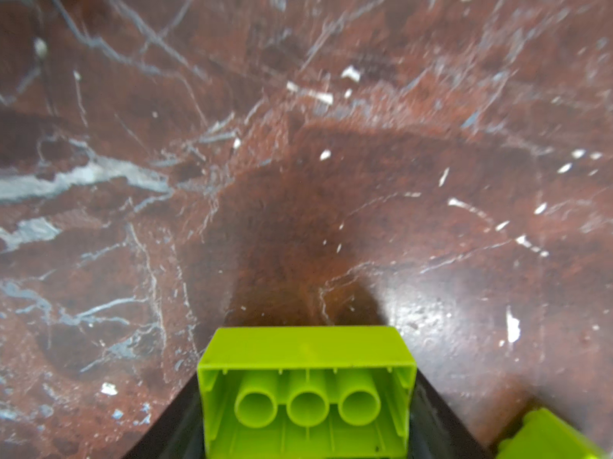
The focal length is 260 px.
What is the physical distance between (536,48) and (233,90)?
3.96 inches

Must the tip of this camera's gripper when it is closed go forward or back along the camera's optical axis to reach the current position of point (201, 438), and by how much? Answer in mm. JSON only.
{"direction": "back", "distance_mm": 17}

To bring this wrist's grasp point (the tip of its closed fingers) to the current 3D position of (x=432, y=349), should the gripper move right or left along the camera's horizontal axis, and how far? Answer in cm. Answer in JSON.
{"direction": "right", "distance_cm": 5.1}

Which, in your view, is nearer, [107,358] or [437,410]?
[437,410]

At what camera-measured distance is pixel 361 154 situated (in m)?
0.090

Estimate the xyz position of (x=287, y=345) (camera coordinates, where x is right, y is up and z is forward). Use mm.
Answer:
(-6, -35, 84)

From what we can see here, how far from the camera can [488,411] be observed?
0.109 metres

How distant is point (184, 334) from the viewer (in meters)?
0.103

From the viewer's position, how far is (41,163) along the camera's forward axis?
9.1 centimetres

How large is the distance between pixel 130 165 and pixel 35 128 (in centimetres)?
3.3

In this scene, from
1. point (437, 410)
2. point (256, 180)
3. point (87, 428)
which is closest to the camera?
point (437, 410)

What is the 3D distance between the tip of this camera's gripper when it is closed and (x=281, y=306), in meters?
0.025

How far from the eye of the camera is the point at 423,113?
0.287 ft

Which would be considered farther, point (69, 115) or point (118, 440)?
point (118, 440)

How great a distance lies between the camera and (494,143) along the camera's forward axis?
0.089 meters

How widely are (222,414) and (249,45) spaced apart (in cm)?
11.2

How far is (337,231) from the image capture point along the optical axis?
0.095 meters

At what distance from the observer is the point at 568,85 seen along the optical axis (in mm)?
85

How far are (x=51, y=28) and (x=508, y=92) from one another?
151 mm

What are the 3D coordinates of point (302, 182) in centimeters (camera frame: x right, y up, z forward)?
(-0.1, 1.6, 9.2)

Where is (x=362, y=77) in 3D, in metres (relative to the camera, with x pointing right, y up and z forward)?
(0.018, 0.047, 0.085)

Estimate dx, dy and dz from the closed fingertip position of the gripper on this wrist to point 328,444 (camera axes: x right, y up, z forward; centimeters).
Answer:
(0.7, -1.2, -1.4)

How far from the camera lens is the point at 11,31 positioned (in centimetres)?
8.4

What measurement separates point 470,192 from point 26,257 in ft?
0.544

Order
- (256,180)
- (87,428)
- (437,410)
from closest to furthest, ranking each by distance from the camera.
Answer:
(437,410) → (256,180) → (87,428)

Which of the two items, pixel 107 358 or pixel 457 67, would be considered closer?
pixel 457 67

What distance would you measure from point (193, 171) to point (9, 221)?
0.071 m
